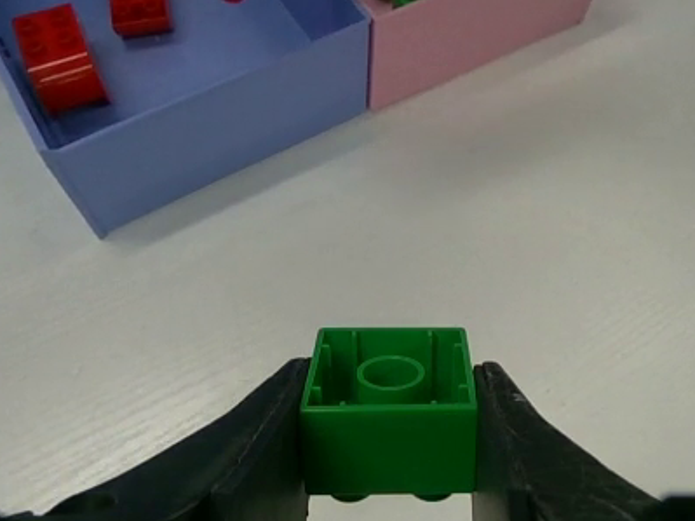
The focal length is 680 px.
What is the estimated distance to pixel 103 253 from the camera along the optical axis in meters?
0.36

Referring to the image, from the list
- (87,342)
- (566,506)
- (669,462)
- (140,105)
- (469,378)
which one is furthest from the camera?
(140,105)

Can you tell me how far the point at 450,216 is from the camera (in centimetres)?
37.2

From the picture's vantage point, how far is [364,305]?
34.6 centimetres

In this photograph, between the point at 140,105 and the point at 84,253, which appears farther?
the point at 140,105

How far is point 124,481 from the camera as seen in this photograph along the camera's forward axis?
0.09 m

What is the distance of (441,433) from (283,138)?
28.7cm

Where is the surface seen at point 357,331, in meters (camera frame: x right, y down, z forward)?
(0.002, 0.015, 0.142)

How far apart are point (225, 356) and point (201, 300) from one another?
33mm

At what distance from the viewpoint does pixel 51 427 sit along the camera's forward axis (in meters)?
0.32

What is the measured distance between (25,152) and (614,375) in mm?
336

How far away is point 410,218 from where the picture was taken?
371mm

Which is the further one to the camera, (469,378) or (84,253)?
(84,253)

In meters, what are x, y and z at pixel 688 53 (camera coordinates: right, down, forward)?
(0.223, -0.136, 0.431)

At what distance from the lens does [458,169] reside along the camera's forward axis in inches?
15.22

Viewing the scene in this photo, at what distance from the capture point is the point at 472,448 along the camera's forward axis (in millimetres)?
117

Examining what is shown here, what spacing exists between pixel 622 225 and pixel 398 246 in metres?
0.13

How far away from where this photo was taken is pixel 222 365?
0.33 m

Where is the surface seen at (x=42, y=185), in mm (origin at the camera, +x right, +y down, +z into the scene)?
(-162, -40, 382)

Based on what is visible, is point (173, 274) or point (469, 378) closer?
point (469, 378)

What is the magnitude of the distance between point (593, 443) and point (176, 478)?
0.890ft

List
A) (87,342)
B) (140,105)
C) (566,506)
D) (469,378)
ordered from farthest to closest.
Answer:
(140,105) > (87,342) > (469,378) > (566,506)

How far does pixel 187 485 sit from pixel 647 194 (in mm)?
359
